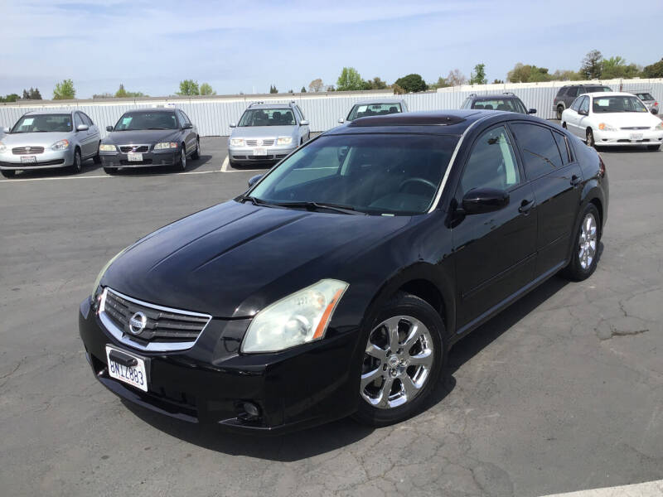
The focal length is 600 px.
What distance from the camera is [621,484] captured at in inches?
106

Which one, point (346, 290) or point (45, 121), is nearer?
point (346, 290)

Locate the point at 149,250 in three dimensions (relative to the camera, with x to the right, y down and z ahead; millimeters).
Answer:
(-1083, 12, 3568)

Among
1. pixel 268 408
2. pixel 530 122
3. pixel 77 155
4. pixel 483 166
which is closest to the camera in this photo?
pixel 268 408

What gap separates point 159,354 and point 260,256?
0.73 metres

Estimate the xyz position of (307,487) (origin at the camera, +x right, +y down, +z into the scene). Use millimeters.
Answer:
(-112, 1098, 2752)

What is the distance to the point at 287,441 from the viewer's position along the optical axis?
3129 mm

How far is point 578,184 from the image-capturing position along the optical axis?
507cm

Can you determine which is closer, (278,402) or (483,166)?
(278,402)

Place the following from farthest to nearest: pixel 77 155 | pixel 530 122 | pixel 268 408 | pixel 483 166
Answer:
pixel 77 155
pixel 530 122
pixel 483 166
pixel 268 408

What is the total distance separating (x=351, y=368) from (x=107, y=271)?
5.34 ft

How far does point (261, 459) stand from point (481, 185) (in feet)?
7.24

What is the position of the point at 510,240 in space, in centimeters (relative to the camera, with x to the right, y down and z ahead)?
(121, -5, 406)

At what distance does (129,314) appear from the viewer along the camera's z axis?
3.05 meters

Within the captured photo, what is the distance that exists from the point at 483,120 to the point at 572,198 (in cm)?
125

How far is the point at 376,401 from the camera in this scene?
3143 millimetres

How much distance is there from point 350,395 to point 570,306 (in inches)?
109

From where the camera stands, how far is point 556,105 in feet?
89.2

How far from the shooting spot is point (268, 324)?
108 inches

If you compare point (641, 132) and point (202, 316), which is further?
point (641, 132)

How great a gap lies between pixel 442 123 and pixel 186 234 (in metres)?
1.92

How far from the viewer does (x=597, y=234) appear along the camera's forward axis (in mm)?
5703

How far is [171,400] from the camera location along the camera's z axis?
2.86 meters
